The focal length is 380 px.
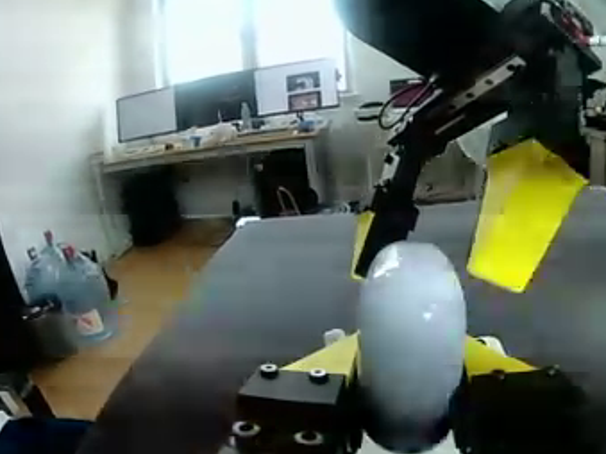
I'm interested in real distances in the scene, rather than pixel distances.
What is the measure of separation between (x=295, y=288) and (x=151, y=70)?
118.77 inches

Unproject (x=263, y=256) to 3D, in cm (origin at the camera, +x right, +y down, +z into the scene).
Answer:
(-5.7, 4.2, 53.5)

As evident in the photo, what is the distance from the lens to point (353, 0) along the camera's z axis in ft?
0.518

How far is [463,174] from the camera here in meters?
2.419

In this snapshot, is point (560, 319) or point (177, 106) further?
point (177, 106)

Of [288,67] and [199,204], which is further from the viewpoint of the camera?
[199,204]

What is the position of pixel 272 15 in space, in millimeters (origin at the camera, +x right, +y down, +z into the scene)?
(-320, -1596, 2580)

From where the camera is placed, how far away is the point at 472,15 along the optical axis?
131mm

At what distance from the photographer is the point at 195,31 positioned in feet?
8.952

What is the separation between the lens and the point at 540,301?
30.7 centimetres

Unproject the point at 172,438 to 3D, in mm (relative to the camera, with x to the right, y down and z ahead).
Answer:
(-111, 160, 245)

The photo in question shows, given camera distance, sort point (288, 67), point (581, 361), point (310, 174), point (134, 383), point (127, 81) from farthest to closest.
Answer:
point (127, 81) → point (288, 67) → point (310, 174) → point (134, 383) → point (581, 361)

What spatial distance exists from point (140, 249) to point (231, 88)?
4.642ft

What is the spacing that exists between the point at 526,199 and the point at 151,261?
2730mm

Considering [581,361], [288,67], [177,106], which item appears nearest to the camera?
[581,361]

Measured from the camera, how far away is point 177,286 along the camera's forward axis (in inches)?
83.97

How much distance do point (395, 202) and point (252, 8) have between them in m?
2.949

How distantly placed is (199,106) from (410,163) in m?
2.545

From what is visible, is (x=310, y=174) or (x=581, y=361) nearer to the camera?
(x=581, y=361)

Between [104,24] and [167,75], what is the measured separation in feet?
2.456

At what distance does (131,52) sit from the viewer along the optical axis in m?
2.764

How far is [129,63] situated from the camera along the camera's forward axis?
9.169 feet

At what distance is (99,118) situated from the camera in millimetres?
2534
